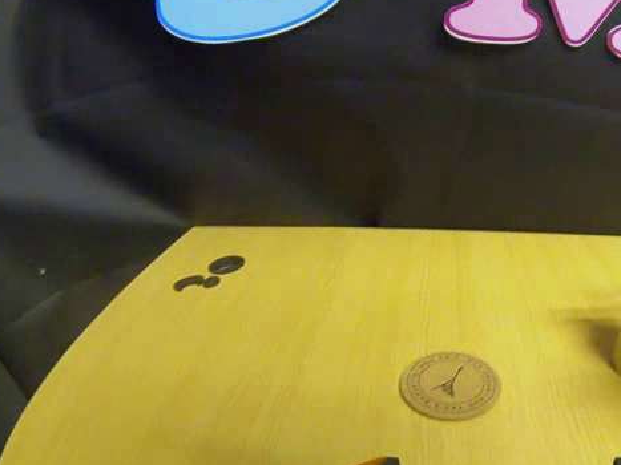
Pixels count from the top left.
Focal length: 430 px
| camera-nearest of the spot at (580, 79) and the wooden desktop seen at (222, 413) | The wooden desktop seen at (222, 413) |
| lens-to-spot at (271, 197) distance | 0.663m |
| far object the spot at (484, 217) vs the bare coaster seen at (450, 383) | The spot at (484, 217) |
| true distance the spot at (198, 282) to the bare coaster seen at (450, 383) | 0.369m |
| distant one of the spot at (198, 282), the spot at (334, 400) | The spot at (198, 282) |
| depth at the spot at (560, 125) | 0.482m |
